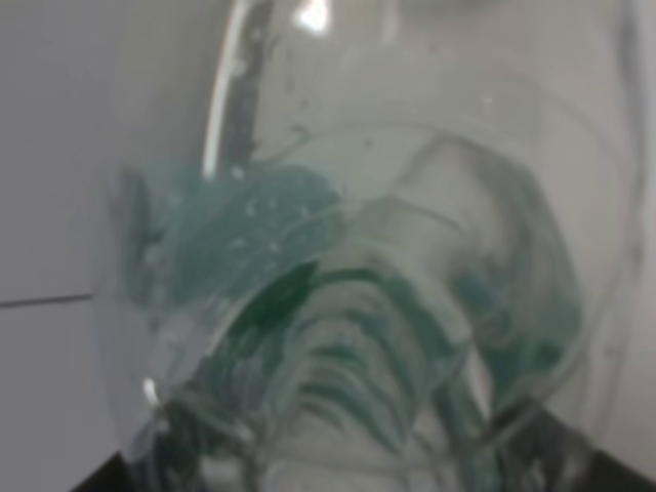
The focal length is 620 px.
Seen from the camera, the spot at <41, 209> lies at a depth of 343 mm.
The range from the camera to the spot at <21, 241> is 344 mm.
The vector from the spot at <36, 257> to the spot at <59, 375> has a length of 66 mm.
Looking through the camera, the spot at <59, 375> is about 347 mm away.
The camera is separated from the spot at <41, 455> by 341 mm.
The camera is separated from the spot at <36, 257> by 346 mm.
